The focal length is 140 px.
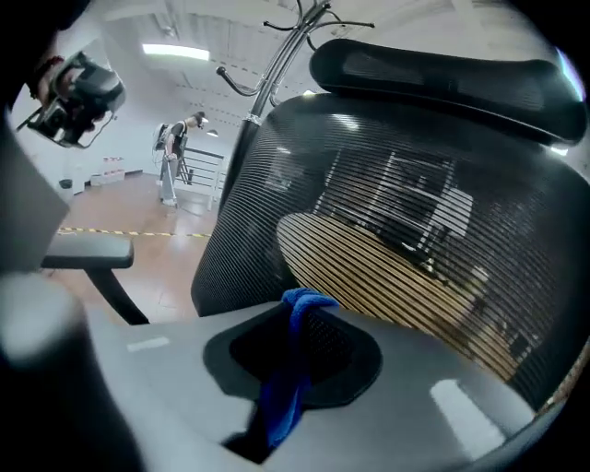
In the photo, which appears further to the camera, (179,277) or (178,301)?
(179,277)

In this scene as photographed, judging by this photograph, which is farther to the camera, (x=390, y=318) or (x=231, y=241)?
(x=231, y=241)

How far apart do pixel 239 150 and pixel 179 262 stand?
3.901 feet

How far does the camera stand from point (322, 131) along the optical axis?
0.166m

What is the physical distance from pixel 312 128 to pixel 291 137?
0.120ft

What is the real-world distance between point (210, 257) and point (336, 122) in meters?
0.288

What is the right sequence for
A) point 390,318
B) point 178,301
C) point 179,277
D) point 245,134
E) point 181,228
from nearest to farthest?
point 390,318
point 245,134
point 178,301
point 179,277
point 181,228

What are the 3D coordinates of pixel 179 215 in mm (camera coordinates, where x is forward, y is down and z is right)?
(1683, -272, -1733)

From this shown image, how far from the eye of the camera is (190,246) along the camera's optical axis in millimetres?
1223

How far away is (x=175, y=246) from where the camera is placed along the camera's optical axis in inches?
44.17

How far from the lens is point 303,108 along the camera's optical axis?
19.0 centimetres

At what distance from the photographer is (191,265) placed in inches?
40.13

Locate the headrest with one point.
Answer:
(443, 69)

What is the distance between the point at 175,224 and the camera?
1438 millimetres

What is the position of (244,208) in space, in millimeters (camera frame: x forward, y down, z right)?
(203, -38, -80)

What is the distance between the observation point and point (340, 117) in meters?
0.157

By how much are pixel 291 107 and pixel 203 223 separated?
2.031 m

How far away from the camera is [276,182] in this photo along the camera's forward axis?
0.193m
